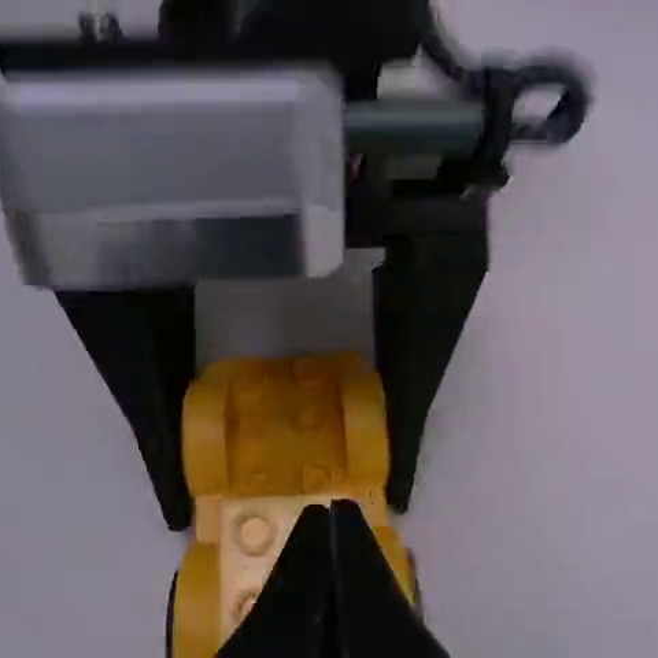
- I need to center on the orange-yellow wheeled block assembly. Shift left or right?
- Left for the orange-yellow wheeled block assembly.
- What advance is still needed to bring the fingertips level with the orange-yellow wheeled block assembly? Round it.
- Roughly 5 centimeters ahead of the tips.
